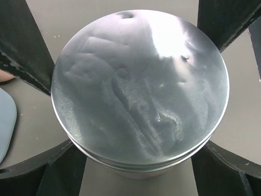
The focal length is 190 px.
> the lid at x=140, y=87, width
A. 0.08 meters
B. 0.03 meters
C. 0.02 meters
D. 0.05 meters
A
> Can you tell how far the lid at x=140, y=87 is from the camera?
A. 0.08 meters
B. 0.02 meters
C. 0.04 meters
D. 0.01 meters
A
